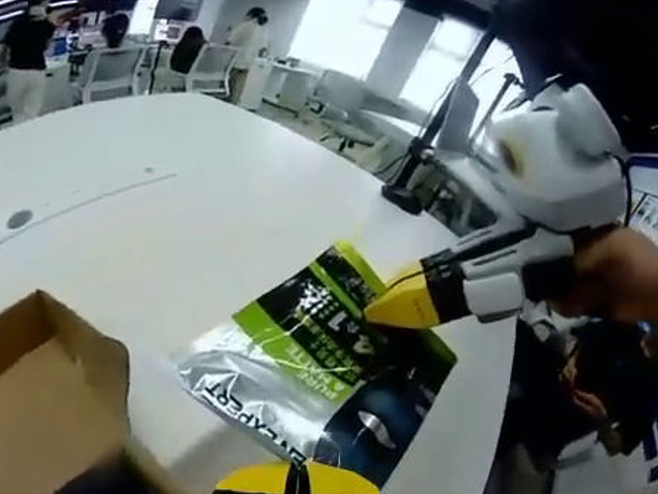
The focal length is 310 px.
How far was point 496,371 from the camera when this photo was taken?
14.08 inches

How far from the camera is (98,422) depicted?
0.289 feet

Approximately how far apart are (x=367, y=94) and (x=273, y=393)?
460.1 centimetres

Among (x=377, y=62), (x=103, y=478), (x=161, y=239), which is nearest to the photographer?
(x=103, y=478)

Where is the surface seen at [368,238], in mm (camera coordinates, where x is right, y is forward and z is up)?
(61, 478, 14)

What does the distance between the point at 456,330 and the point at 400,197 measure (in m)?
0.340

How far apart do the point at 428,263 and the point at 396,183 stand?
26.74 inches

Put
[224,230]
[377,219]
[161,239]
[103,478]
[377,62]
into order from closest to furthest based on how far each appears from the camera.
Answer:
[103,478] < [161,239] < [224,230] < [377,219] < [377,62]

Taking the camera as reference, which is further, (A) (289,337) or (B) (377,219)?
(B) (377,219)

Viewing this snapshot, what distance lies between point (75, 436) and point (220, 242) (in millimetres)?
273

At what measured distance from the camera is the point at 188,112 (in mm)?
713

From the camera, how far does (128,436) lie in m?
0.086

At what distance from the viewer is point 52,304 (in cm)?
14.2

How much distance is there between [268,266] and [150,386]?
18.5cm

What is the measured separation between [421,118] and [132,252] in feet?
14.262

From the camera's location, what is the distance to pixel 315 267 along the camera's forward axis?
0.201 meters

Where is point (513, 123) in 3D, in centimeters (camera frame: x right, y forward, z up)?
(9.8, 13.6, 7.2)

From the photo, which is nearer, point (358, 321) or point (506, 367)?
point (358, 321)

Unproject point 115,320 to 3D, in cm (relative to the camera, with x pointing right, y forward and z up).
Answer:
(-18.0, 21.0, -5.3)

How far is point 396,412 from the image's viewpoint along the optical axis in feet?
0.493

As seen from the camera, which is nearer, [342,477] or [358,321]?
[342,477]

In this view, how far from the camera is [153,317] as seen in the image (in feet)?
0.750

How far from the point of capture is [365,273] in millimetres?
197
